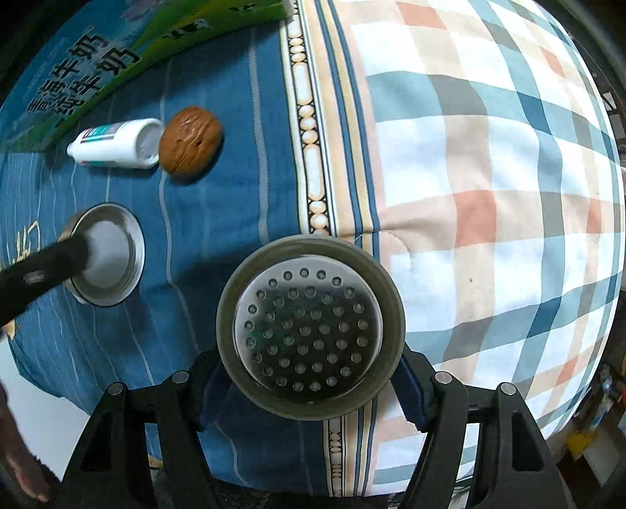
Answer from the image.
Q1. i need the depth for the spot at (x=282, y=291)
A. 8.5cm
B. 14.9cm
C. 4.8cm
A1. A.

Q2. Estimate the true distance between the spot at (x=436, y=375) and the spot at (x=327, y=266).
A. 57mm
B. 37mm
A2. A.

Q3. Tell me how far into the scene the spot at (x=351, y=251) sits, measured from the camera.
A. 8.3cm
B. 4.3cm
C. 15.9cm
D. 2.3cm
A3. A.

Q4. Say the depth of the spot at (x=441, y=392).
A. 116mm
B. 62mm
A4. B.

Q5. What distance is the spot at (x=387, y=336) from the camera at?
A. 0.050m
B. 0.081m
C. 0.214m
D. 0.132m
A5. B.

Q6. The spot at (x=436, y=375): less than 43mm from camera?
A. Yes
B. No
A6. B.

